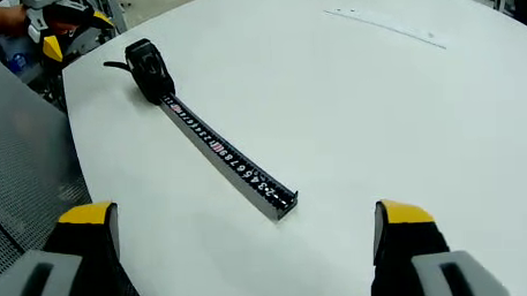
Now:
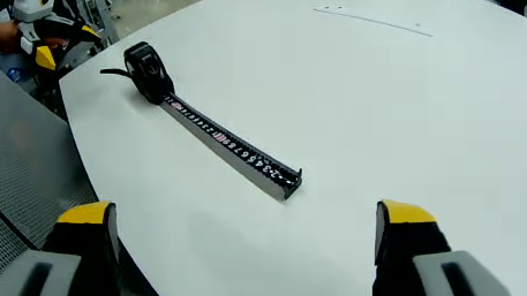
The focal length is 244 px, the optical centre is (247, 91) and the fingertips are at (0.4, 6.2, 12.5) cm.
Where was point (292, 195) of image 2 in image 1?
[286, 215]
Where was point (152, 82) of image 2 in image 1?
[152, 82]
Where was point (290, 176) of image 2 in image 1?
[286, 197]
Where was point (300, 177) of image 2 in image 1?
[295, 199]
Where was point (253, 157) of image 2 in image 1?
[249, 172]
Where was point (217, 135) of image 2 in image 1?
[214, 144]
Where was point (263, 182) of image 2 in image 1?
[258, 200]
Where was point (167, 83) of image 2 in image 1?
[168, 83]
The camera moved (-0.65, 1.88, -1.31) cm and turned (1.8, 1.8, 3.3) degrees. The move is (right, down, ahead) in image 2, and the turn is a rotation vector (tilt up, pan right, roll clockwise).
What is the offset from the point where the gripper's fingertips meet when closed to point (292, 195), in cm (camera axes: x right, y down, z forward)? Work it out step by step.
In image 1: (286, 215)
Lens distortion: too large to triangulate
Estimated depth ≈ 20.4 cm
Right of the camera ≈ 4.1 cm
Down from the camera ≈ 9.4 cm
Offset = (right, down, depth) − fingertips = (4.1, 9.4, 20.4) − (0.4, 6.2, 12.5) = (3.7, 3.2, 7.9) cm
Between the fingers? no
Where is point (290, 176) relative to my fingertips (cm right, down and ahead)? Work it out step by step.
In image 1: (286, 197)
Lens distortion: too large to triangulate
Estimated depth ≈ 20.4 cm
Right of the camera ≈ 3.8 cm
Down from the camera ≈ 7.6 cm
Offset = (right, down, depth) − fingertips = (3.8, 7.6, 20.4) − (0.4, 6.2, 12.5) = (3.4, 1.4, 7.9) cm
Between the fingers? no
